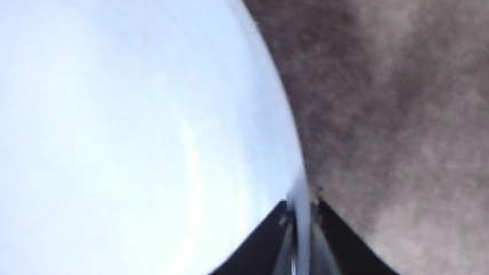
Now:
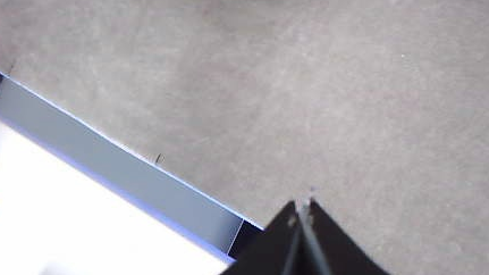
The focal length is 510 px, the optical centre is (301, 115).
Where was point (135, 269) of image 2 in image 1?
out of view
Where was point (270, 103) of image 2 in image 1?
out of view
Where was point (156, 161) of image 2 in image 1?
out of view
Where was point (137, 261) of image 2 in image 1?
out of view
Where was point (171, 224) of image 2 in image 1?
out of view
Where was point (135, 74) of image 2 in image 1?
out of view
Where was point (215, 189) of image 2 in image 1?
out of view
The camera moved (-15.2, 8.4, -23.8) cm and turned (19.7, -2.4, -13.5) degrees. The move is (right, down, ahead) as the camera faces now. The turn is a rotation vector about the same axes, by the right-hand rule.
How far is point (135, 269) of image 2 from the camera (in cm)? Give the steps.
In image 1: out of view, so can't triangulate
Depth ≈ 46.3 cm
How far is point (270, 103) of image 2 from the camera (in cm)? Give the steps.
In image 1: out of view, so can't triangulate
Depth ≈ 43.1 cm
